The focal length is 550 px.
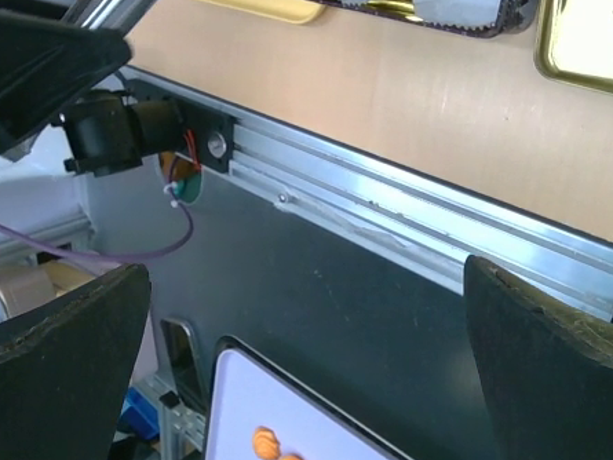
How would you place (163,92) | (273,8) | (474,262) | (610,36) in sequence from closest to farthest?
(474,262) → (610,36) → (273,8) → (163,92)

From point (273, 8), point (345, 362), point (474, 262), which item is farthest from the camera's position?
point (345, 362)

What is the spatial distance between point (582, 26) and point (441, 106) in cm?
11.6

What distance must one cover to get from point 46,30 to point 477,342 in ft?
0.752

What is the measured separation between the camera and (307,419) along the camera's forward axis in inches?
24.07

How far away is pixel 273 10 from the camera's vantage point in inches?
19.56

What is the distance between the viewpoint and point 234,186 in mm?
627

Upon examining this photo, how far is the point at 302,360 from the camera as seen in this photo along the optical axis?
643 mm

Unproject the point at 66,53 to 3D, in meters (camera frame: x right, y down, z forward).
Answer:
(-0.115, -0.085, 0.258)

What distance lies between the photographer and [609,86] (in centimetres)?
32.7

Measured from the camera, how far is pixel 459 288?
46.2cm

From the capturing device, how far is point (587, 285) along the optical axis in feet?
1.265

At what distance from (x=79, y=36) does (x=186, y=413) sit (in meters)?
0.739

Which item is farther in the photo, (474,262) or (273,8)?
(273,8)

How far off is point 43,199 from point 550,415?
2.991 ft

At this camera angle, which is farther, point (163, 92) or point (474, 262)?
point (163, 92)

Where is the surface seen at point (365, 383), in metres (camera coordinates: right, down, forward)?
(0.063, 0.161, 0.580)

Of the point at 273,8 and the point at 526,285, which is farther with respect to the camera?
the point at 273,8

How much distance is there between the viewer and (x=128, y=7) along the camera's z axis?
266mm

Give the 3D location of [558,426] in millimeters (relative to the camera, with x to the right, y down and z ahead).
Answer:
(41, 32, 89)

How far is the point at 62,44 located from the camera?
0.836 feet

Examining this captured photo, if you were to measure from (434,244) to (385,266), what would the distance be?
0.062 meters

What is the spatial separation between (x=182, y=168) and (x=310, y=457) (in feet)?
1.229
